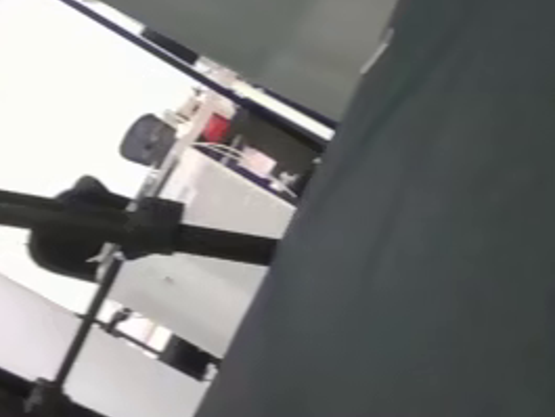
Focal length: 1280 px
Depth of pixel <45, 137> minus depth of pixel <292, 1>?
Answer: about 4.43 m
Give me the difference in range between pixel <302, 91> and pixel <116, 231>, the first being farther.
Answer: about 1.75 m
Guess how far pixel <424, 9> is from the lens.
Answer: about 0.78 m
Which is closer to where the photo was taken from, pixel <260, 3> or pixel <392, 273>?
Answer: pixel <392, 273>
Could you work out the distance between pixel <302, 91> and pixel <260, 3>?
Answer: about 0.23 m
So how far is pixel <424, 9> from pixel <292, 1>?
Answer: about 1.70 m
